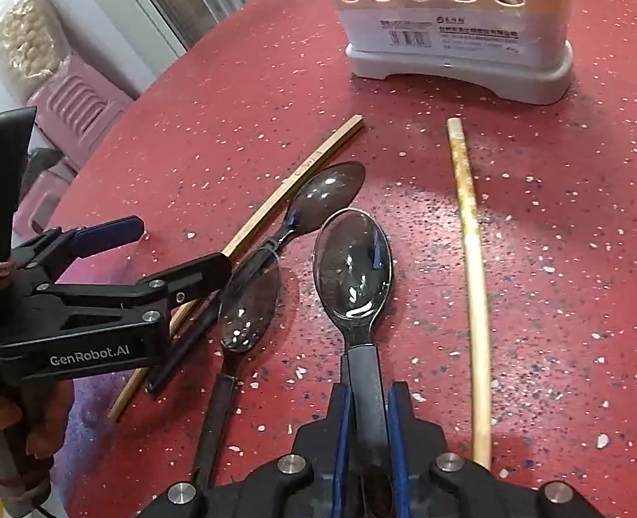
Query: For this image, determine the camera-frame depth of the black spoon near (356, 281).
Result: Approx. 13.9 centimetres
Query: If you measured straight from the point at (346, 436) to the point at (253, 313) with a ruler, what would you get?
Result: Approx. 8.5 centimetres
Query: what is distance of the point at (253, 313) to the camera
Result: Approx. 15.7 centimetres
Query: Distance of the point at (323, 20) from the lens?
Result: Approx. 33.8 centimetres
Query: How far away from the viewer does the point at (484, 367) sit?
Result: Approx. 11.1 centimetres
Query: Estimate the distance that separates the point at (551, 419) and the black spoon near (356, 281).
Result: Approx. 9.1 centimetres
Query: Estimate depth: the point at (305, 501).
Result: Approx. 6.3 centimetres
